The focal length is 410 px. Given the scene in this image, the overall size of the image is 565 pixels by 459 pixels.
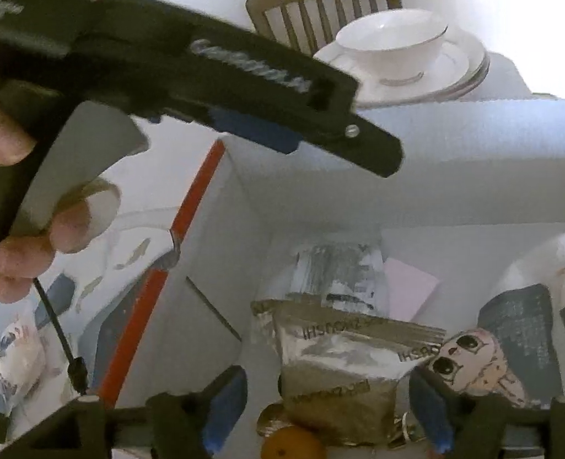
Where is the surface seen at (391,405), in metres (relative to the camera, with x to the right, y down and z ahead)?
(0.052, 0.086, 0.182)

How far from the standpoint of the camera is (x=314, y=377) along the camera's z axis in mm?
196

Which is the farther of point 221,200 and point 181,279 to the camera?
point 221,200

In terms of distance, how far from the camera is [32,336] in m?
0.358

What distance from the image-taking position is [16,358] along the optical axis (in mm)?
329

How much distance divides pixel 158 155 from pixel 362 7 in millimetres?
784

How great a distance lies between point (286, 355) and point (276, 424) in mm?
51

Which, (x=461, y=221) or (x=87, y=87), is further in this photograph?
(x=461, y=221)

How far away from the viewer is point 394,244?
29.9 cm

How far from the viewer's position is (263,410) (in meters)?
0.231

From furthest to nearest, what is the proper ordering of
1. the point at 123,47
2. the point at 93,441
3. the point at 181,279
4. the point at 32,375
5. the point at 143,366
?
1. the point at 32,375
2. the point at 181,279
3. the point at 143,366
4. the point at 123,47
5. the point at 93,441

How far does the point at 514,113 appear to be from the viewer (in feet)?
0.688

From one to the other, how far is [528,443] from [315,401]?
0.471 ft

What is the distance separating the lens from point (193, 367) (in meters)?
0.230

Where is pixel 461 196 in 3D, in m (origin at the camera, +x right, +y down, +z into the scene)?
(0.124, -0.025, 0.268)

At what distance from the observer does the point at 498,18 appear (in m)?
0.941

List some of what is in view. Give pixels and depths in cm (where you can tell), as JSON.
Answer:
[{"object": "clear printed packet", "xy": [339, 272]}, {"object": "pink note", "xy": [410, 283], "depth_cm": 26.1}, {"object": "gold snack bag", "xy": [344, 360], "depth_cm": 19.4}]

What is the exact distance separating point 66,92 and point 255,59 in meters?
0.076
